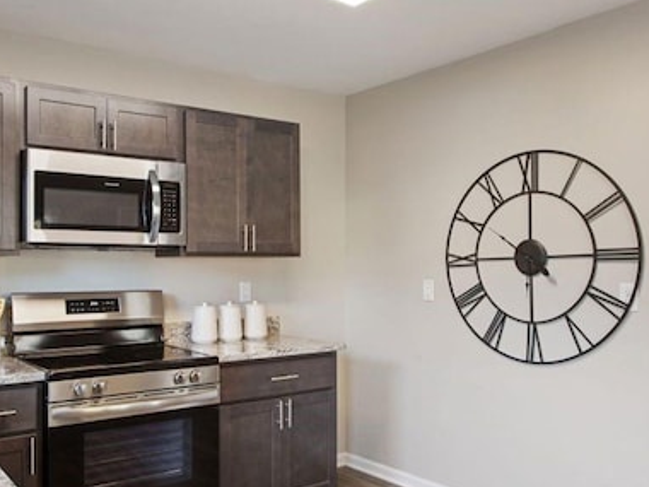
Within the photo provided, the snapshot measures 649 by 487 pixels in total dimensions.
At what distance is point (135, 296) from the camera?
3345mm

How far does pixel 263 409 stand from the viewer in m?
3.16

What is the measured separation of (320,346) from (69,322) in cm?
128

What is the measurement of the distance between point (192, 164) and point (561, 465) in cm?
231

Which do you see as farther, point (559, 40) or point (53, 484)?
point (559, 40)

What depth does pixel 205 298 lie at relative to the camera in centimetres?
371

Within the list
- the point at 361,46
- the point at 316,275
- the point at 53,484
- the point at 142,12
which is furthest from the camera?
the point at 316,275

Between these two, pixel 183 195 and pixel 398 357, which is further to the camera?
pixel 398 357

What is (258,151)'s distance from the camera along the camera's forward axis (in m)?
3.52

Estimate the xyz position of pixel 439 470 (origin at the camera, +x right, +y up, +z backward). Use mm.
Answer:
(651, -1291, -3709)

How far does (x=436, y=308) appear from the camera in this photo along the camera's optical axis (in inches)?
149

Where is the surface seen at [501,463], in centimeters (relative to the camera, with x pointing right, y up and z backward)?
(91, -114, -340)

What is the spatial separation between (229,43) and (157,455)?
6.67 ft

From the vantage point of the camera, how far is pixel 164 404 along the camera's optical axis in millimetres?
2775

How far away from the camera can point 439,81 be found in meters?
3.79

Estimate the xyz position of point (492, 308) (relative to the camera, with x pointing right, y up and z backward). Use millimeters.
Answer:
(876, -341, -3449)

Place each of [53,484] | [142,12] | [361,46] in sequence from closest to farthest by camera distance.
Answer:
[53,484]
[142,12]
[361,46]

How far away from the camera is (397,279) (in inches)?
159

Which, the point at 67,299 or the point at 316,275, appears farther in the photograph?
the point at 316,275

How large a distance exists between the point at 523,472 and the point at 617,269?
3.70 ft

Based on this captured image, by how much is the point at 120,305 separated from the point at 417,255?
5.69 feet

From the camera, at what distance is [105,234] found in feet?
9.75

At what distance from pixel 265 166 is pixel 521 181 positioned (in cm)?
133
